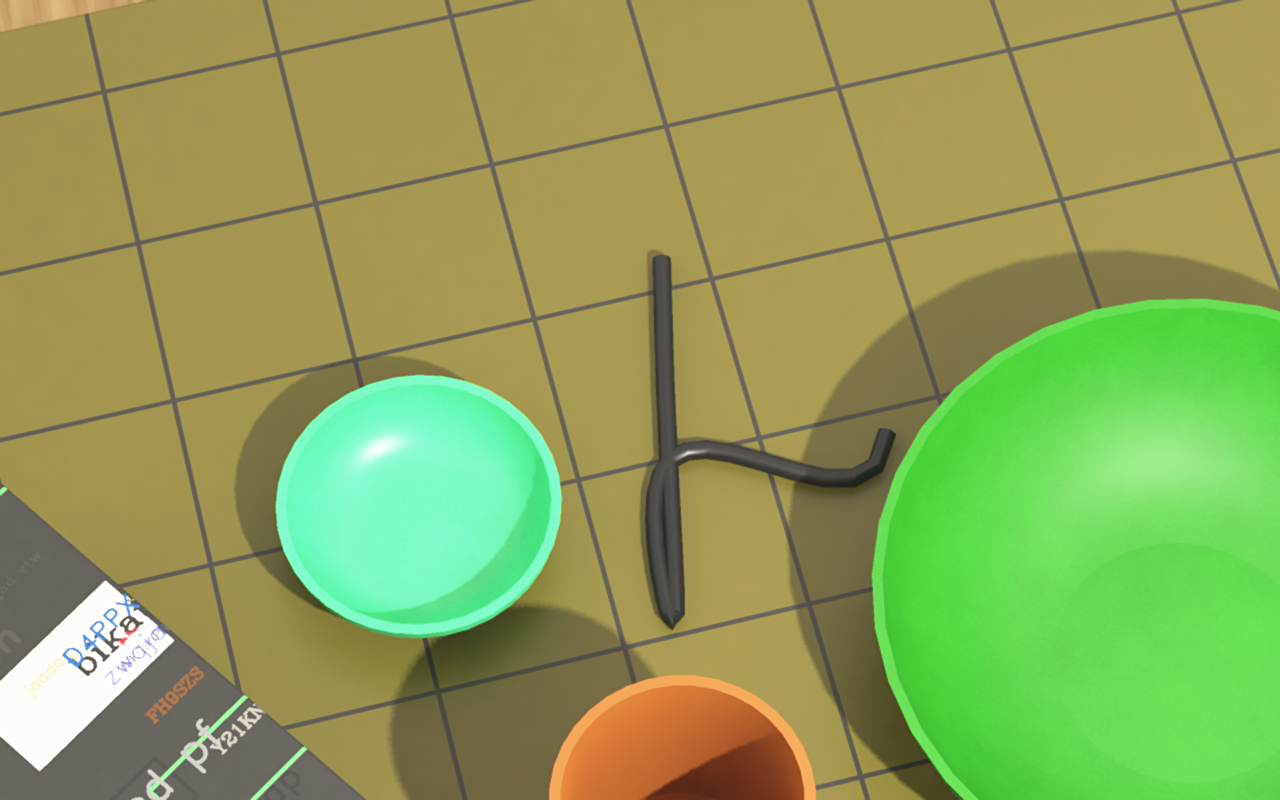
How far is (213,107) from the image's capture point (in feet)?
4.150

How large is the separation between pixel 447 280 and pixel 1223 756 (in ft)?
0.939

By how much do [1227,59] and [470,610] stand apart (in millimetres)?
315

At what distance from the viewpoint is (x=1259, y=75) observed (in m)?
1.270

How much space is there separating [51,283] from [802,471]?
247mm

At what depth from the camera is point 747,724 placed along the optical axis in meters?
1.090

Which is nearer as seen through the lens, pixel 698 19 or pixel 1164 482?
pixel 1164 482

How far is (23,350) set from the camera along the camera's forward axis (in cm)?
122.5

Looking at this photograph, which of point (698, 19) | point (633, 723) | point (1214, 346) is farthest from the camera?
point (698, 19)

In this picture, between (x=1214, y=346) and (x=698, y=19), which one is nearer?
(x=1214, y=346)

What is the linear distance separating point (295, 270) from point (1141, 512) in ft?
0.911

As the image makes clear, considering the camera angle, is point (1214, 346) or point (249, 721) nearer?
point (249, 721)

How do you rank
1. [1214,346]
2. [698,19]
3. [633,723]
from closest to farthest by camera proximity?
[633,723]
[1214,346]
[698,19]

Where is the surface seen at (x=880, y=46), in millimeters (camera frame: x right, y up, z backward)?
(79, 116, -1275)

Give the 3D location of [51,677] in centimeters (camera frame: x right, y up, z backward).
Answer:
(-16.7, -7.9, -110.3)

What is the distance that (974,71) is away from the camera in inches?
50.02

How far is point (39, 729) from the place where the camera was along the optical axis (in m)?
1.096

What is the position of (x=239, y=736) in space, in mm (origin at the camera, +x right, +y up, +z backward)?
(-113, -95, -1095)

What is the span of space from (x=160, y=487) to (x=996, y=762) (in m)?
0.272

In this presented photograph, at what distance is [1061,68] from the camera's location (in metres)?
1.271

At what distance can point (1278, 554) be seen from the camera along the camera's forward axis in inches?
46.76

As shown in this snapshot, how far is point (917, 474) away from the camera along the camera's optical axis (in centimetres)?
115.3

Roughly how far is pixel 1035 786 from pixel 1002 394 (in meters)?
0.118
